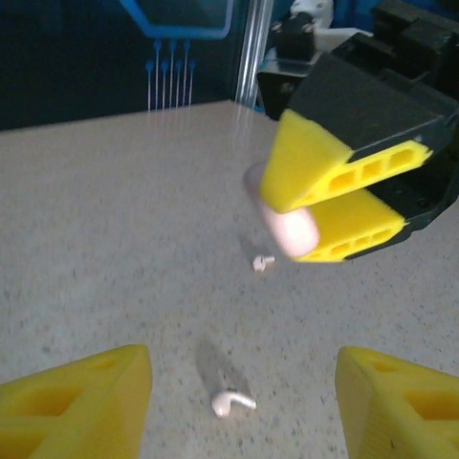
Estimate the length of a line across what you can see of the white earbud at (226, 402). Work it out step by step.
Physical size: about 2.6 cm
Endpoints: (212, 407), (249, 397)
Size in the image = sqrt((249 - 212)^2 + (407 - 397)^2) = 38 px
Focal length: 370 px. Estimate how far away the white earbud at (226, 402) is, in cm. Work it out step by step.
Distance from the camera = focal length * physical size / size in the image = 370 * 2.6 / 38 = 25.3 cm
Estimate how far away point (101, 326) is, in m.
0.297
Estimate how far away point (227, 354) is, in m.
0.293
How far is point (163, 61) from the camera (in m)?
0.734
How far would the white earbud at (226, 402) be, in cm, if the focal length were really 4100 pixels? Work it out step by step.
Distance from the camera = focal length * physical size / size in the image = 4100 * 2.6 / 38 = 280.5 cm
